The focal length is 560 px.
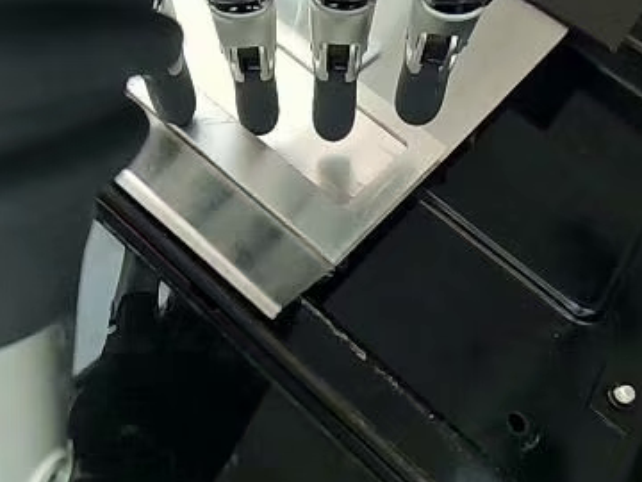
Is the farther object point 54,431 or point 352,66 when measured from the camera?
point 352,66

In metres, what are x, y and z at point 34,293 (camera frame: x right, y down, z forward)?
(-0.036, 0.007, 0.070)

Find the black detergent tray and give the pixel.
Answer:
(553, 291)

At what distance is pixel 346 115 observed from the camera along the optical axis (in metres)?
0.179

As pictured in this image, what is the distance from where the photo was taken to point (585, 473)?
0.592 feet

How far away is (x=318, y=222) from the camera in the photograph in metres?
0.181

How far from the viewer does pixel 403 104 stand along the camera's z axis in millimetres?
174

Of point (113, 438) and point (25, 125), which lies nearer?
point (25, 125)

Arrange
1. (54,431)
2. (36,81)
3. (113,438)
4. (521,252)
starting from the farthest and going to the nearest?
(521,252)
(113,438)
(54,431)
(36,81)

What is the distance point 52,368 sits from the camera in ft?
0.268

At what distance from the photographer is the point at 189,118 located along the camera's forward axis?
0.185 metres

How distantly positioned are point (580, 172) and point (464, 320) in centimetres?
8.6

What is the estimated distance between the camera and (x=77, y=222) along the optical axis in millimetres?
67

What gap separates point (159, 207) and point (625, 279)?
0.169 metres

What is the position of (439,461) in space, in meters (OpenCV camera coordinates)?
(0.033, 0.060, 0.161)

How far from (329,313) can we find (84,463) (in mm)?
79

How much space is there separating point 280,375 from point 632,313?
0.432 feet

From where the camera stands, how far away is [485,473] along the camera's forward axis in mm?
163
